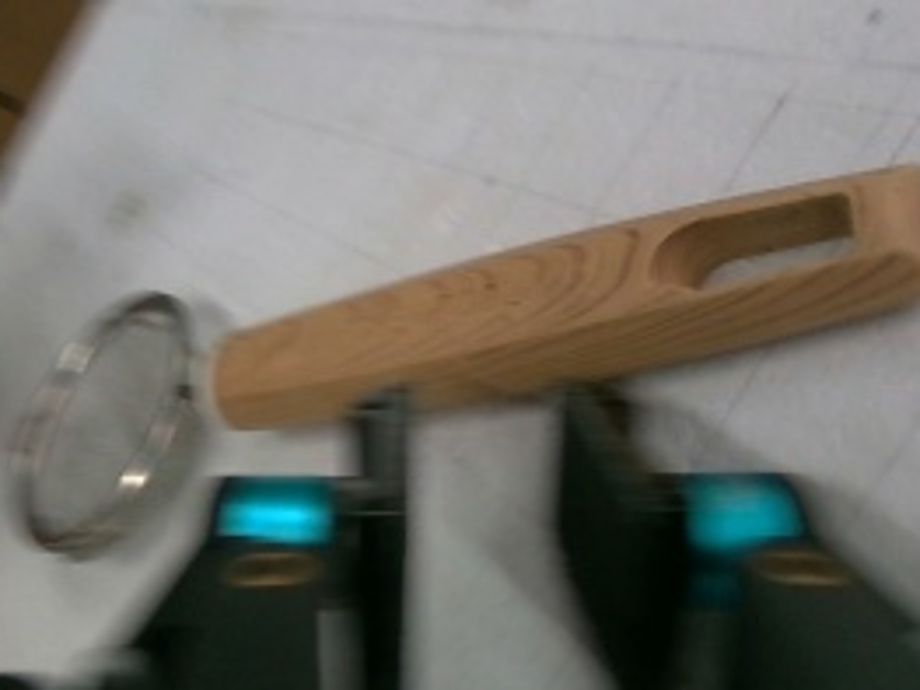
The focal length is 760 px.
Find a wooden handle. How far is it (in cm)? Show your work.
Location: (585, 306)
Opposite edges: (560, 240), (592, 380)
Apparent size = sqrt((592 - 560)^2 + (380 - 240)^2) = 144 px
Actual size: about 2.0 cm
Distance = focal length * actual size / apparent size = 760 * 2.0 / 144 = 10.6 cm
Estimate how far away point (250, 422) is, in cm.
14.9
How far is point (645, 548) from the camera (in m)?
0.07
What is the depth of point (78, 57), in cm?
38.0
